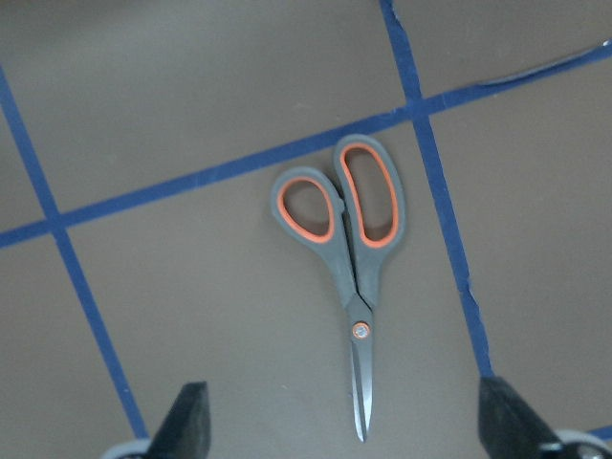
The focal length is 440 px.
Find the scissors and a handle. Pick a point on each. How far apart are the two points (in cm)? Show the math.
Scissors: pixel (356, 267), depth: about 27.2 cm
Handle: pixel (370, 252), depth: about 26.7 cm
Offset across the image: about 1.2 cm
Depth offset = 27.2 - 26.7 = 0.5 cm
Distance = sqrt(offset across the image^2 + depth offset^2) = sqrt(1.2^2 + 0.5^2) = 1.3 cm
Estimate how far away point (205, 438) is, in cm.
14.1
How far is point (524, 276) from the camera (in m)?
0.273
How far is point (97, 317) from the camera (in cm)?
29.9
